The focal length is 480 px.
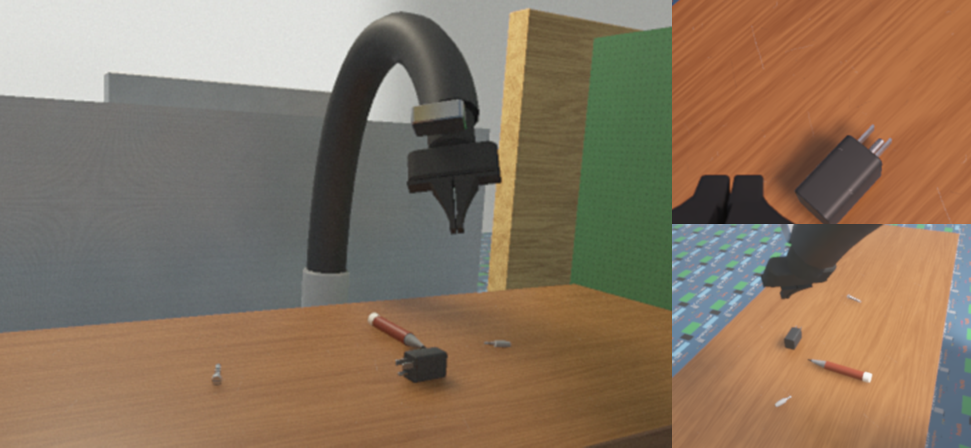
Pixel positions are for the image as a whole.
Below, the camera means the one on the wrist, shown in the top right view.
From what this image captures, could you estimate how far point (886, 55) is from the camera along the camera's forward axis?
32.6 centimetres

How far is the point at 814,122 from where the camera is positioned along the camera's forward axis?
31.1 cm

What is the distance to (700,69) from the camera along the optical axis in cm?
33.5

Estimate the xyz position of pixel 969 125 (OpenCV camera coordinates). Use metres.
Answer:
(0.089, 0.008, 0.301)

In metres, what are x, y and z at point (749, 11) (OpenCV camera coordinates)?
(-0.054, -0.075, 0.352)

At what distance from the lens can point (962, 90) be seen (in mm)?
311

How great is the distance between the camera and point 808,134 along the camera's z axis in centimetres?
30.8

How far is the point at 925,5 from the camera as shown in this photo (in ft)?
1.115

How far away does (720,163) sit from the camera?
0.999 feet

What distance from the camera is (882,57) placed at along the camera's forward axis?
326mm

